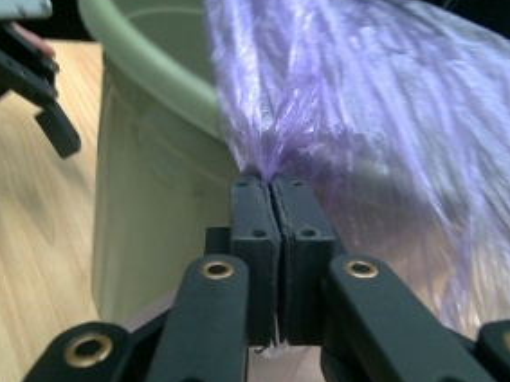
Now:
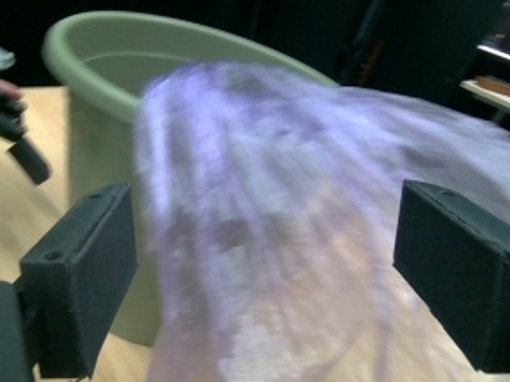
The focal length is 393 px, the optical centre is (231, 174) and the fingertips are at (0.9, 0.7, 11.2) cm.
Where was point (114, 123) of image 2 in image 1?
[159, 108]
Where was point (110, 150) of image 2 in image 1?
[152, 144]
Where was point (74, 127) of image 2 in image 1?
[108, 101]
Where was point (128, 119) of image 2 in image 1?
[180, 110]
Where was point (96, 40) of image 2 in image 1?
out of view
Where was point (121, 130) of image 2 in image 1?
[166, 119]
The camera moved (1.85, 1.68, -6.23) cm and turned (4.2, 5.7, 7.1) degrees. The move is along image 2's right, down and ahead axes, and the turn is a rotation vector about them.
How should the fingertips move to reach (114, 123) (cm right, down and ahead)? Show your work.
Match in image 1: (159, 108)
Lens distortion: small
With the camera's turn undone = (159, 108) rotated by (-4.2, -5.7, -7.1) degrees = (113, 148)
Disparity in y = 148 - 123 = 25 px
Pixels from centre = 148 - 174 = -26 px
Depth = (focal length * move down - pixels from centre * move ahead) / disparity = (393 * 1.68 - (-26) * (-6.23)) / 25 = (660.24 - 161.98) / 25 = 498.26 / 25 = 19.9 cm
Right of the camera = (x - centre x) * depth / focal length = (114 - 231) * 19.9 / 393 = -5.9 cm
Down from the camera = (y - centre y) * depth / focal length = (123 - 174) * 19.9 / 393 = -2.6 cm
From the fingertips = (right, down, depth) - fingertips = (-5.9, -2.6, 19.9) - (0.9, 0.7, 11.2) = (-6.8, -3.3, 8.7) cm
If I closed now, would that point be between the fingertips? no
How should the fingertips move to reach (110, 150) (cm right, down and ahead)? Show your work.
Match in image 1: (152, 144)
Lens distortion: small
With the camera's turn undone = (152, 144) rotated by (-4.2, -5.7, -7.1) degrees = (109, 185)
Disparity in y = 185 - 150 = 35 px
Pixels from centre = 185 - 174 = 11 px
Depth = (focal length * move down - pixels from centre * move ahead) / disparity = (393 * 1.68 - 11 * (-6.23)) / 35 = (660.24 - (-68.53)) / 35 = 728.77 / 35 = 20.8 cm
Right of the camera = (x - centre x) * depth / focal length = (110 - 231) * 20.8 / 393 = -6.4 cm
Down from the camera = (y - centre y) * depth / focal length = (150 - 174) * 20.8 / 393 = -1.3 cm
From the fingertips = (right, down, depth) - fingertips = (-6.4, -1.3, 20.8) - (0.9, 0.7, 11.2) = (-7.3, -2.0, 9.6) cm
If I closed now, would that point be between the fingertips? no
